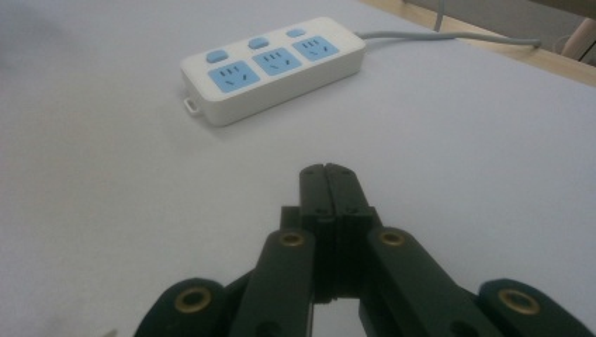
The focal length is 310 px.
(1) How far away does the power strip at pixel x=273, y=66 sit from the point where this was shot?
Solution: 26.5 centimetres
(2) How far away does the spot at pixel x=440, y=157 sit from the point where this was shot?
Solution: 24.8 centimetres
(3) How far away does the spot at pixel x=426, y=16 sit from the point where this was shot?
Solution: 45.4 centimetres
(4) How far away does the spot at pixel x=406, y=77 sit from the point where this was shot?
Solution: 31.3 centimetres
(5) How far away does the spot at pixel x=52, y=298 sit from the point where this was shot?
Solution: 17.2 centimetres
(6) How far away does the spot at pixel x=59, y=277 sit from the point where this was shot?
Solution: 17.9 centimetres
